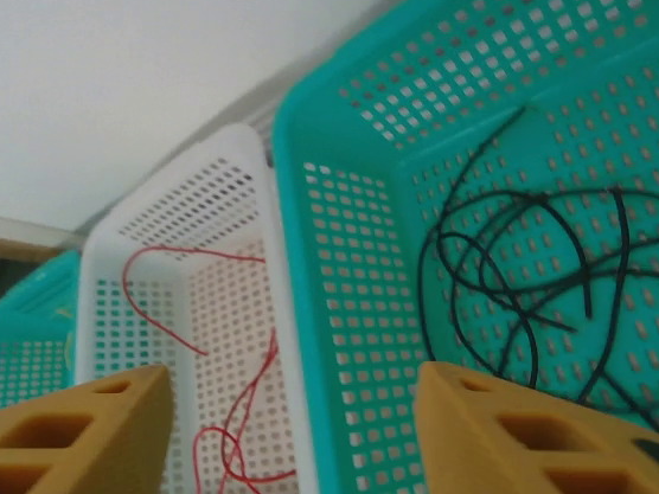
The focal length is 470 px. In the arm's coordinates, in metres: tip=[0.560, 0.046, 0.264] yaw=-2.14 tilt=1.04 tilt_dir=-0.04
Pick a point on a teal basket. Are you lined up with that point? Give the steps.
Teal basket: at (550, 24)
Spot straight below the gripper: (571, 392)
Error right in the picture ≈ 0.039 m, after correcting for the viewing angle (in raw pixels, the point is left of the landing spot)
Error up in the picture ≈ 0.199 m
Picture right, in the arm's axes = (cos(yaw), sin(yaw)) = (cos(-2.14), sin(-2.14)) = (-0.539, -0.842)
Picture up, in the arm's axes = (-sin(yaw), cos(yaw)) = (0.842, -0.539)
Move = error right * picture right + error up * picture up = 0.039 * (-0.539, -0.842) + 0.199 * (0.842, -0.539) = (0.147, -0.140) m
Goal = tip + move = (0.560, 0.046) + (0.147, -0.140) = (0.707, -0.094) m
Distance to move = sqrt(0.147^2 + (-0.140)^2) = 0.203 m
Lined up (within 0.02 m)? 0.203 >= 0.02, so no
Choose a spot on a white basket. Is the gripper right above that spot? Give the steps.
White basket: at (203, 201)
Spot straight below the gripper: (571, 392)
Error right in the picture ≈ -0.257 m
Error up in the picture ≈ 0.164 m
Picture right, in the arm's axes = (cos(yaw), sin(yaw)) = (cos(-2.14), sin(-2.14)) = (-0.539, -0.842)
Picture up, in the arm's axes = (-sin(yaw), cos(yaw)) = (0.842, -0.539)
Move = error right * picture right + error up * picture up = -0.257 * (-0.539, -0.842) + 0.164 * (0.842, -0.539) = (0.277, 0.128) m
Goal = tip + move = (0.560, 0.046) + (0.277, 0.128) = (0.837, 0.174) m
Distance to move = sqrt(0.277^2 + 0.128^2) = 0.305 m
Lined up (within 0.02 m)? 0.305 >= 0.02, so no
